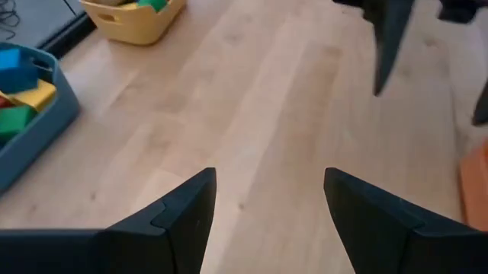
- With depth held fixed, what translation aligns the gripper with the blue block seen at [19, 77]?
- left 23 cm, up 3 cm
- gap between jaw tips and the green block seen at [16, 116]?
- 26 cm
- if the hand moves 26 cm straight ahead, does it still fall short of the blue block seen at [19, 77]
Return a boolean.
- false
